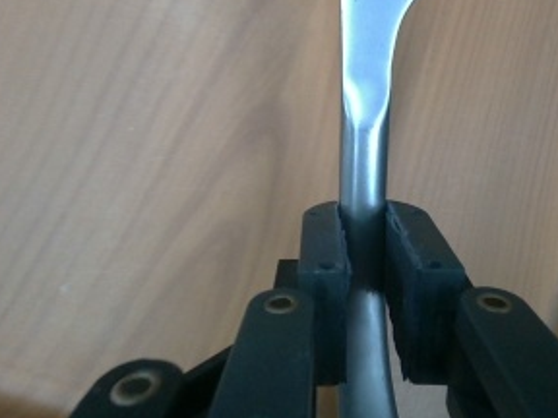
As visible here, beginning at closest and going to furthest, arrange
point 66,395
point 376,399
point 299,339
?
point 299,339 < point 376,399 < point 66,395

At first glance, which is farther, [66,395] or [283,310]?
[66,395]

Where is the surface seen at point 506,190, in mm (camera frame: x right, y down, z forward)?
(81, -7, 141)

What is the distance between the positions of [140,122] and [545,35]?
0.15 meters

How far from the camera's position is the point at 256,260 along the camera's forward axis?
0.449ft

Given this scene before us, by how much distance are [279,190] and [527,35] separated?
10.8 cm

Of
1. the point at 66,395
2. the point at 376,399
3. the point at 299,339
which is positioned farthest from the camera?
the point at 66,395

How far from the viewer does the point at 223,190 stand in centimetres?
13.7

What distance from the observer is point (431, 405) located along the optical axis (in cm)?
13.4

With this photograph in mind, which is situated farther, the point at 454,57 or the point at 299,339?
the point at 454,57

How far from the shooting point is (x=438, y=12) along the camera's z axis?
14.3cm

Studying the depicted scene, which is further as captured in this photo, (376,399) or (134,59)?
(134,59)

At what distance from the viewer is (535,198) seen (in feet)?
0.46

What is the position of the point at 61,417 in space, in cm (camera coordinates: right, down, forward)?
(-6.3, 6.1, 13.0)

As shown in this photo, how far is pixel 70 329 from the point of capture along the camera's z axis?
13.3 centimetres

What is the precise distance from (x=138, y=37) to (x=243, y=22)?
0.110 feet

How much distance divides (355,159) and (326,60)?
0.06m

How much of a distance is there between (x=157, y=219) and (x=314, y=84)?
67mm

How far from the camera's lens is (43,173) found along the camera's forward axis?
0.14 m

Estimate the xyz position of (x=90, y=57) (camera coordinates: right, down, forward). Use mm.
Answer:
(-58, -48, 138)

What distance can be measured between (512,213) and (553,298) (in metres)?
0.03

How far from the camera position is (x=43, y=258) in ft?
0.44

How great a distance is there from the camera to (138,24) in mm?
140
